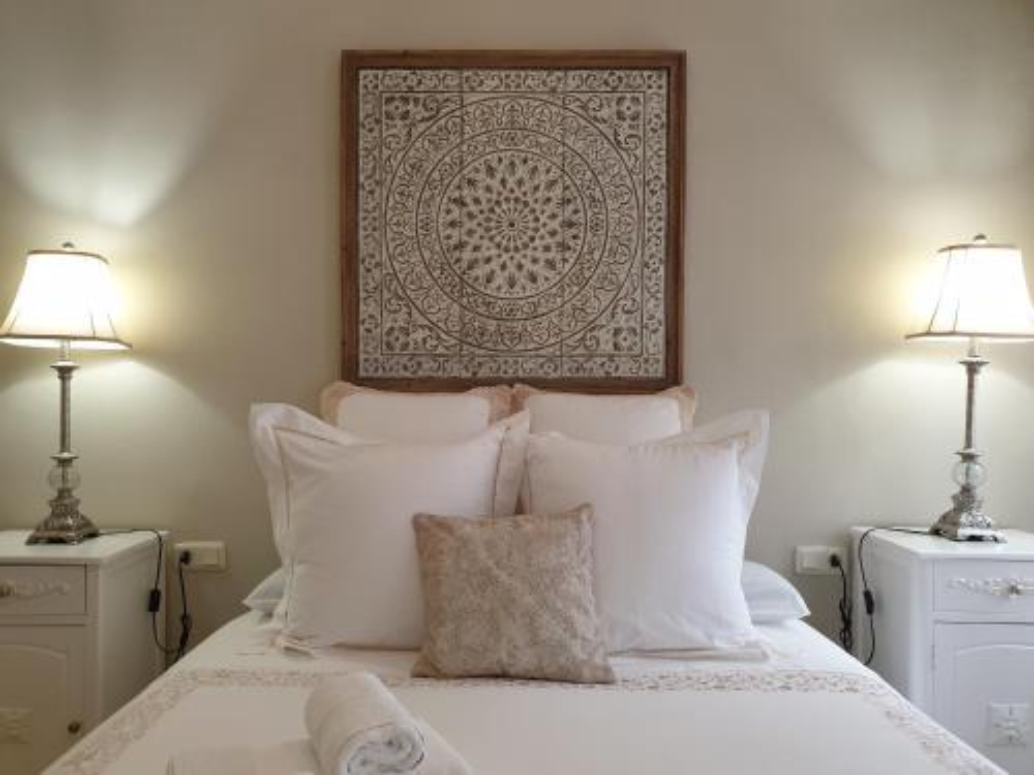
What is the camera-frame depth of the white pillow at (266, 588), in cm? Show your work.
Opposite edges: (283, 568), (248, 608)
Actual size across the line of sight: about 12.2 cm
Size in the image = sqrt((283 - 248)^2 + (608 - 568)^2) = 53 px
Focal length: about 860 px
Distance = focal length * actual size / size in the image = 860 * 12.2 / 53 = 198.0 cm
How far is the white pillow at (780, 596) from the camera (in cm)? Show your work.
Opposite edges: (745, 598), (804, 599)
Actual size across the line of sight: about 13.6 cm
Size in the image = sqrt((804 - 745)^2 + (599 - 598)^2) = 59 px
Distance = focal length * actual size / size in the image = 860 * 13.6 / 59 = 198.2 cm
